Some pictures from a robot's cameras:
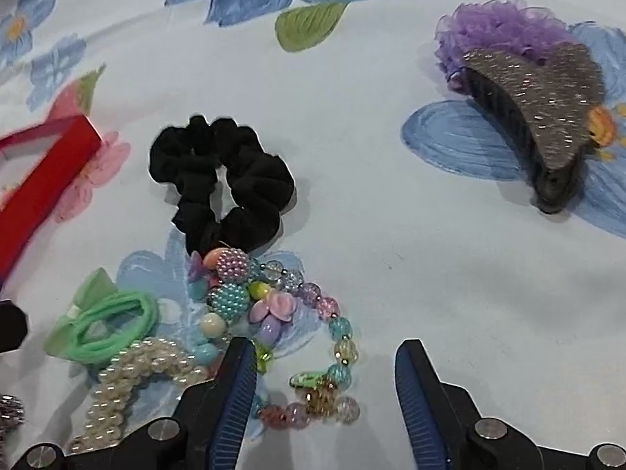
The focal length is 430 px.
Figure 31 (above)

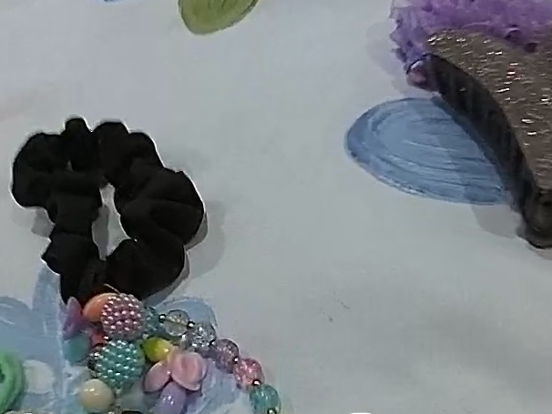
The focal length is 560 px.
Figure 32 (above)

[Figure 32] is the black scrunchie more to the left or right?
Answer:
left
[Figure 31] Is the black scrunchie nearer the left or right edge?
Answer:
left
